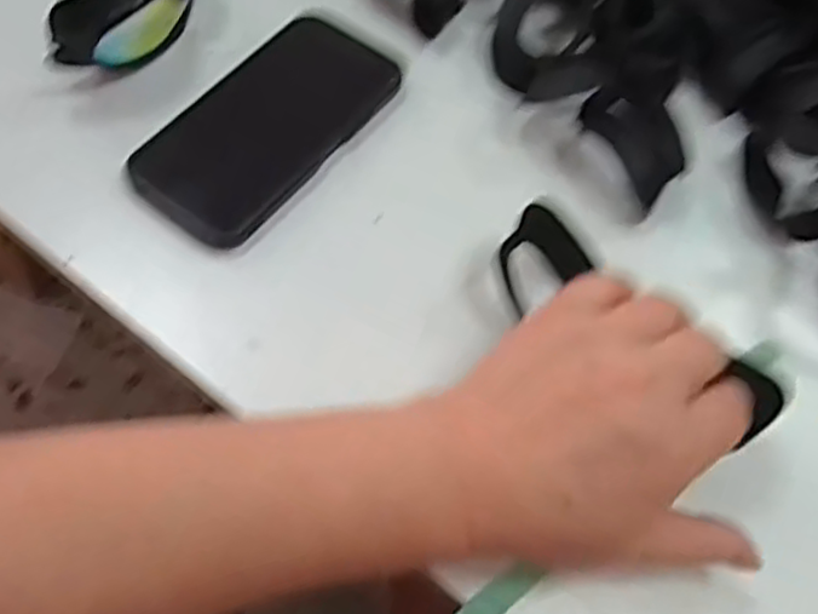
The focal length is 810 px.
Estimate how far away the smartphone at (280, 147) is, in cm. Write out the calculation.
Edge pixels: (167, 218), (355, 37)
Real size parallel to the image plane ≈ 14.6 cm
Size in the image = sqrt((355 - 167)^2 + (218 - 37)^2) = 261 px
Depth = focal length * real size / size in the image = 810 * 14.6 / 261 = 45.3 cm
